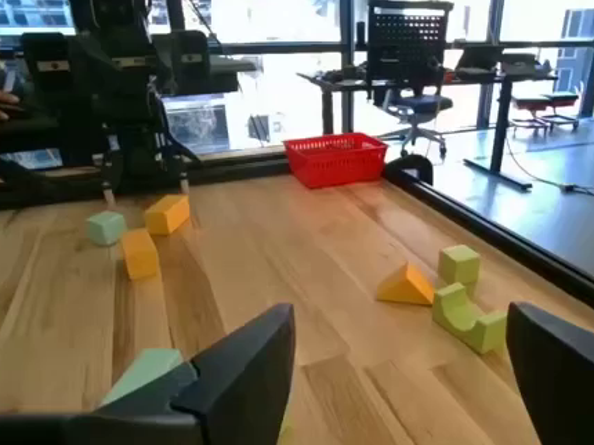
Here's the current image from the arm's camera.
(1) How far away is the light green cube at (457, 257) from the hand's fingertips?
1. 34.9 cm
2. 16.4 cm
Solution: 1.
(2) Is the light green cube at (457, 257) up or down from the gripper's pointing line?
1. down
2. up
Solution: 1.
